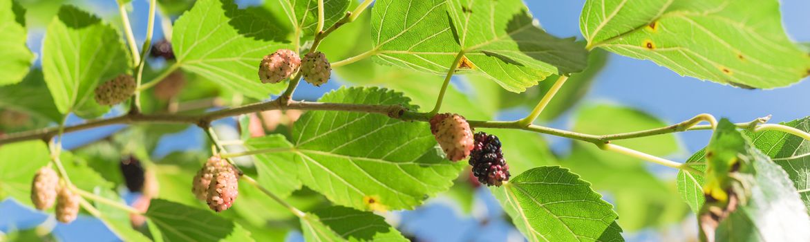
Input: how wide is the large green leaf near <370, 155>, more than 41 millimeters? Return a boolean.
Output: True
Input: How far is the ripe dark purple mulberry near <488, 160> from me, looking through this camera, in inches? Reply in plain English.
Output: The range from the camera to the ripe dark purple mulberry near <488, 160> is 14 inches.
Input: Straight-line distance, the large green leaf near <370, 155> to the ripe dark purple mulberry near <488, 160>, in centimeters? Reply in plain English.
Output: The real-world distance between the large green leaf near <370, 155> and the ripe dark purple mulberry near <488, 160> is approximately 7 centimeters.
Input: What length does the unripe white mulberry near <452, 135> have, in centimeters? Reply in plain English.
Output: At its longest, the unripe white mulberry near <452, 135> measures roughly 2 centimeters.
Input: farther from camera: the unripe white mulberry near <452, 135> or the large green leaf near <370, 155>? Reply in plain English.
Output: As for the unripe white mulberry near <452, 135> and the large green leaf near <370, 155>, the farther away is the large green leaf.
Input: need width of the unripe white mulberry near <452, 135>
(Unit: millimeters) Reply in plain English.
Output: In reality, the unripe white mulberry near <452, 135> is 13 millimeters wide.
